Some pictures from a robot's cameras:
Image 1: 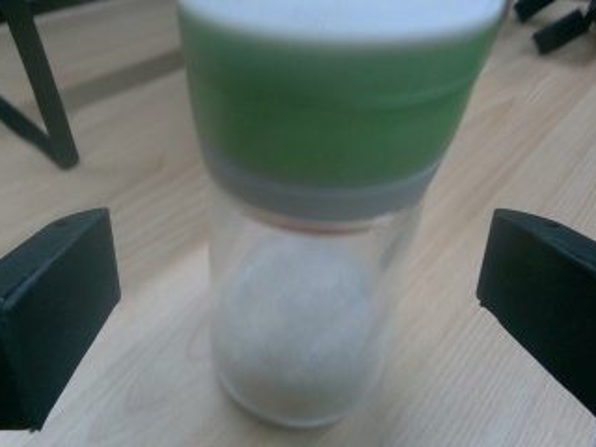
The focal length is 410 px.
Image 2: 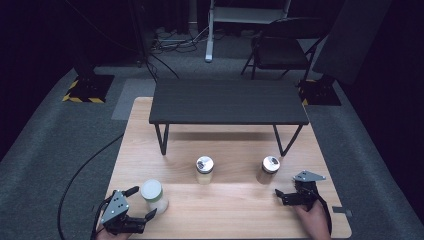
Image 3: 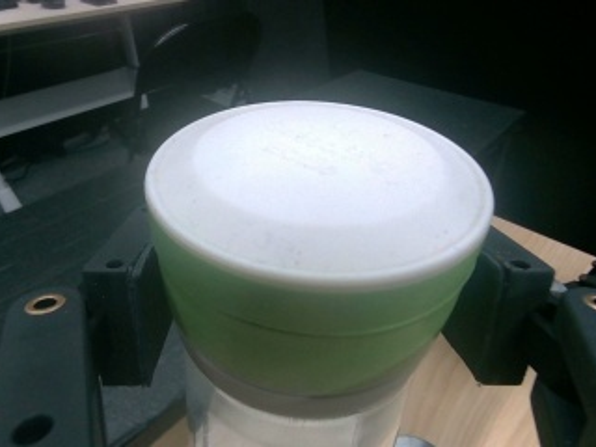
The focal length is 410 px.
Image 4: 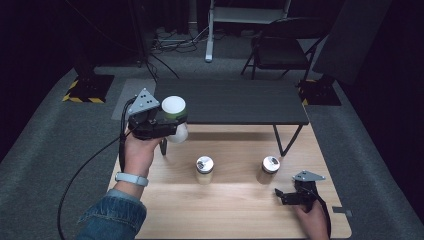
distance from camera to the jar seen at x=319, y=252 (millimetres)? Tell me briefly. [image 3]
I'd say 60 mm.
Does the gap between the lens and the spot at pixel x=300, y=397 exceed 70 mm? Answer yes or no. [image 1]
Yes.
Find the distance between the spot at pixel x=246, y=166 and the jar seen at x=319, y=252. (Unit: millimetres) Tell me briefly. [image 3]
Best guess: 25 mm.
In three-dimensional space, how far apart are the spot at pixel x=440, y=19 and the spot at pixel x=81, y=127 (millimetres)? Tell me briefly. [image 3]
2126 mm
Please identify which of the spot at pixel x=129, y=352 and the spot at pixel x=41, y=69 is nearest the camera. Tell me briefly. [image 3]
The spot at pixel x=129, y=352 is nearer.
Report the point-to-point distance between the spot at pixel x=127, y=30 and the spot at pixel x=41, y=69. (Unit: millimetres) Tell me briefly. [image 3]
Best guess: 511 mm.
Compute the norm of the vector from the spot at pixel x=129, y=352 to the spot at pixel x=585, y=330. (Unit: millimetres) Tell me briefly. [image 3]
It's about 78 mm.
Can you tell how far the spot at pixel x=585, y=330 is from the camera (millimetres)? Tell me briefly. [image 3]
Estimated at 66 mm.
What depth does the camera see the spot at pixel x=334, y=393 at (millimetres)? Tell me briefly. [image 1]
Approximately 146 mm.
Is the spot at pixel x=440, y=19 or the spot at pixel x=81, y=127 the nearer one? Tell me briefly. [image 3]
The spot at pixel x=440, y=19 is the nearer one.
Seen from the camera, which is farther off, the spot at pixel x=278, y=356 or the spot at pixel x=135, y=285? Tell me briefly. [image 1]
I think the spot at pixel x=135, y=285.
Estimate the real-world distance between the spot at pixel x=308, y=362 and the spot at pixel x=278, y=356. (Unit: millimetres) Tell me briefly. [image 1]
They're about 10 mm apart.
